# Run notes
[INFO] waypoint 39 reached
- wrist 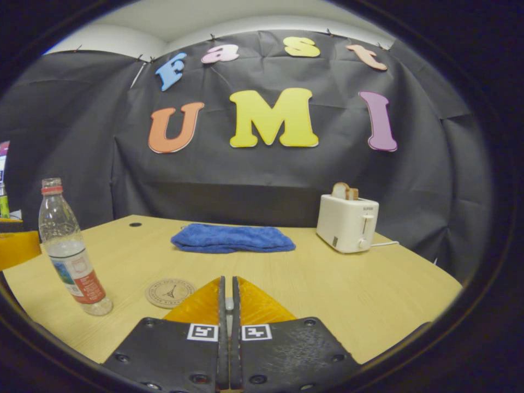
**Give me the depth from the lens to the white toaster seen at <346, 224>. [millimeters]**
442

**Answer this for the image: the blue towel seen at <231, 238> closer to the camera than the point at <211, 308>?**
no

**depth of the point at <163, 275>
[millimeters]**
281

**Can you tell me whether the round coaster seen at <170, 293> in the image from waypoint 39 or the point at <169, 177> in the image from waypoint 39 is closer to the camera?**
round coaster seen at <170, 293> in the image from waypoint 39

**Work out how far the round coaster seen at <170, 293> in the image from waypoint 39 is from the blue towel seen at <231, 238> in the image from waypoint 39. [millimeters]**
261

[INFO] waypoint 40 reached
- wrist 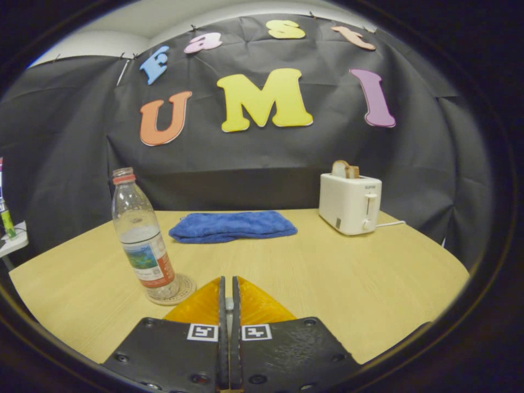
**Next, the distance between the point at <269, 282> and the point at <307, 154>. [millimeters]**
515

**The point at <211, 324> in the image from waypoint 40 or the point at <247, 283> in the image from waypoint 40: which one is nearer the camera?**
point at <211, 324> in the image from waypoint 40

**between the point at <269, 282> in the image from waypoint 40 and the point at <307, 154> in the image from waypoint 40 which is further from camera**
point at <307, 154> in the image from waypoint 40

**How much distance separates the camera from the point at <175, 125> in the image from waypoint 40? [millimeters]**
662

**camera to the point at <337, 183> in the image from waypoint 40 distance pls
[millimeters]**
473

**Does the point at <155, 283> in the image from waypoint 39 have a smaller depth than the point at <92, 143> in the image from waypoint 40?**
yes

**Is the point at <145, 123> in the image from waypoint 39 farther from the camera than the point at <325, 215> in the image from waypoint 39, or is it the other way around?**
point at <145, 123> in the image from waypoint 39

